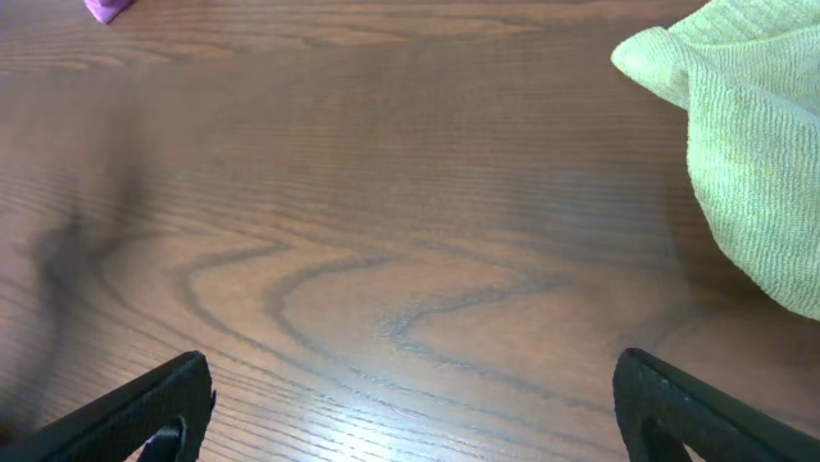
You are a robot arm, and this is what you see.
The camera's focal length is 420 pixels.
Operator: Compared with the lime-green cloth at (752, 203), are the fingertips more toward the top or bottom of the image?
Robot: Bottom
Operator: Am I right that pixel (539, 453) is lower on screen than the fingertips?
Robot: Yes
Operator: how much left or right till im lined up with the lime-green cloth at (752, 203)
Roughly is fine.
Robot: Right 15 cm
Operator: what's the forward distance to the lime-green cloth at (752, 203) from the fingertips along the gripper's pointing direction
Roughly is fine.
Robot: Approx. 10 cm
